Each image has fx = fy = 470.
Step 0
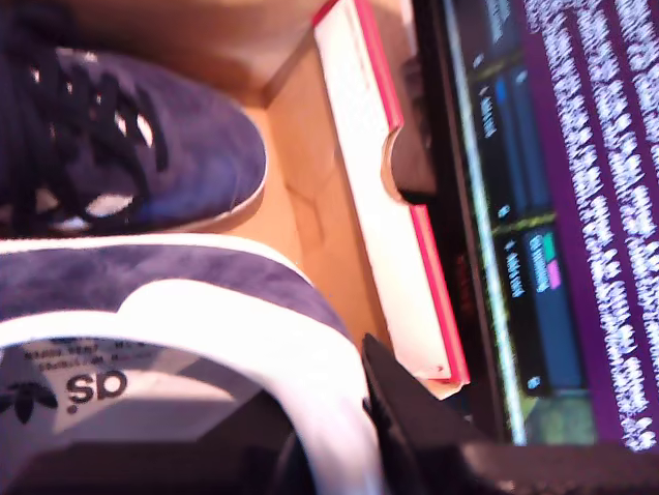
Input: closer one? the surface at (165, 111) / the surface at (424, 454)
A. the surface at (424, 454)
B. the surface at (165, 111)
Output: A
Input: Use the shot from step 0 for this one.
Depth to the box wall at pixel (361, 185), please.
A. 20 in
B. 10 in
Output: B
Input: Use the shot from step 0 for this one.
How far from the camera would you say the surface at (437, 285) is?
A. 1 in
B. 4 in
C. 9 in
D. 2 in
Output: C
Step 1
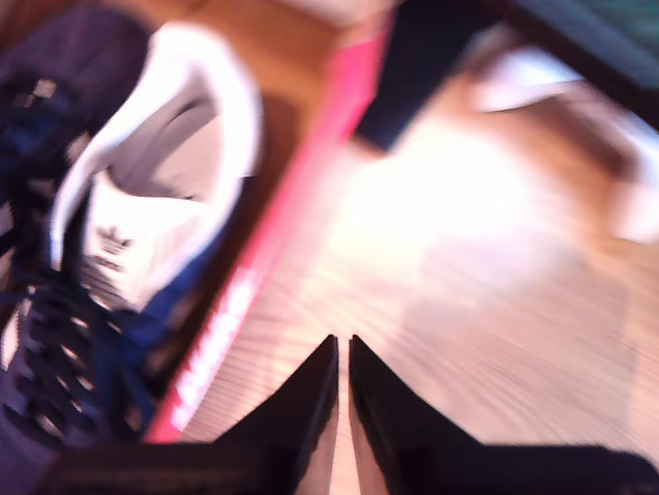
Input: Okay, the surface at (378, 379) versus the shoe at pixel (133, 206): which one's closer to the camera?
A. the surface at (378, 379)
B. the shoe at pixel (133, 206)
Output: A
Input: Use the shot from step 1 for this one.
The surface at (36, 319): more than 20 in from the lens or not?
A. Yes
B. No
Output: B
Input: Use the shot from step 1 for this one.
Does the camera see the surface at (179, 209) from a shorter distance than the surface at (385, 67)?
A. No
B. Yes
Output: B
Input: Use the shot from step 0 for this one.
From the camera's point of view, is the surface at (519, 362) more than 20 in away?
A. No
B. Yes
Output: A
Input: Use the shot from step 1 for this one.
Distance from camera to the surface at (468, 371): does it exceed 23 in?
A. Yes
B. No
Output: B
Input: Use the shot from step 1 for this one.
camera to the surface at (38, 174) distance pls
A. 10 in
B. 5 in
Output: A
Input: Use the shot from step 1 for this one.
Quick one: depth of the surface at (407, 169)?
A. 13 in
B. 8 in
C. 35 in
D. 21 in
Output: A
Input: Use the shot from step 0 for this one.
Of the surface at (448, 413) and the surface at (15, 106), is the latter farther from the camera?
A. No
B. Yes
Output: B
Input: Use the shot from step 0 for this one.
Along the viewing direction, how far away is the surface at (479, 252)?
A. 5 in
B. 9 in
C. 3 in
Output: B
